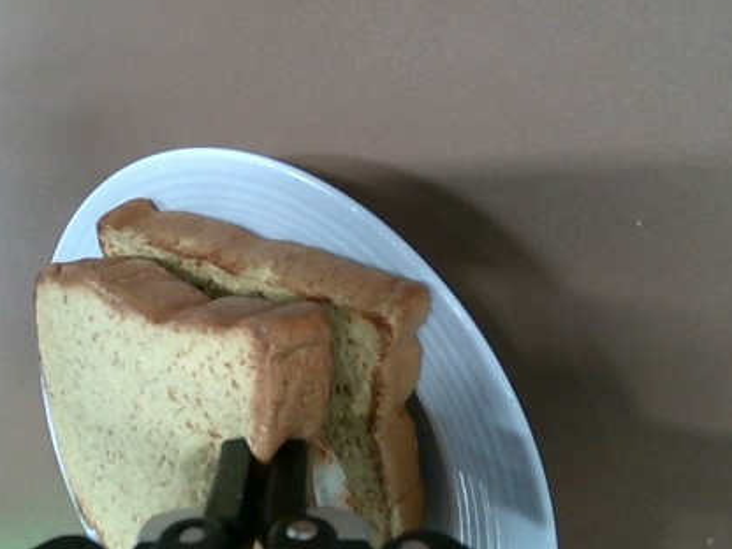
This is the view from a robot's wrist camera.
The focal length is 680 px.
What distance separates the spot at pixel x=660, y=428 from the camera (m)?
Roughly 0.192 m.
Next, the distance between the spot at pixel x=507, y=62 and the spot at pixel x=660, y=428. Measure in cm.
It's about 10.7 cm.
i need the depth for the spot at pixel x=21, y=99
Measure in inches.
It's roughly 11.9 in from the lens.
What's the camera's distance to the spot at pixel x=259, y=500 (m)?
Somewhere near 0.150 m.
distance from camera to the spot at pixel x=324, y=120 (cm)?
Estimated at 22.1 cm.
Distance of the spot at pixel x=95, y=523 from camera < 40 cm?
yes
